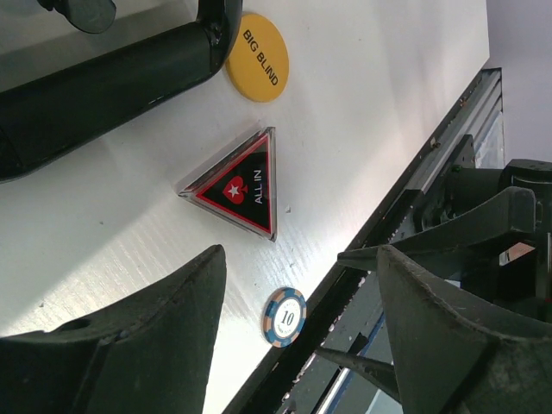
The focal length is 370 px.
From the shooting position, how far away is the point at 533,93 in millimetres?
600

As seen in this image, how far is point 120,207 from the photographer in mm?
167

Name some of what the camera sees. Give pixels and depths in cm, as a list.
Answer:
- yellow BIG BLIND button (257,56): 21.1 cm
- chip (285,316): 25.1 cm

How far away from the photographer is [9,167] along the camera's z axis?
123 millimetres

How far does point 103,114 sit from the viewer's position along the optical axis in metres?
0.142

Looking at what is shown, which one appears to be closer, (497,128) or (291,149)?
(291,149)

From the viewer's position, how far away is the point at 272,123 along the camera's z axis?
230 millimetres

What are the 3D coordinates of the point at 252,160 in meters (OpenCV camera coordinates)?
(-0.013, -0.026, 0.210)

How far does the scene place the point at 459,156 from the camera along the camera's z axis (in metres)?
0.462

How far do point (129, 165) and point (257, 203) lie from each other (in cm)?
7.4

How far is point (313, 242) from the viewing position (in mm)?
270

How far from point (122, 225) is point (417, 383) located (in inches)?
5.27

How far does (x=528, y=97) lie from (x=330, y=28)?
0.531 metres

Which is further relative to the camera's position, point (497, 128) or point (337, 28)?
point (497, 128)

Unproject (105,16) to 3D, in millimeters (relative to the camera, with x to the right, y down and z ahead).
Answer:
(-60, -67, 135)

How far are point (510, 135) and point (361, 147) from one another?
52.1cm

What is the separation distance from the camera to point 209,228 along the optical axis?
0.203 meters
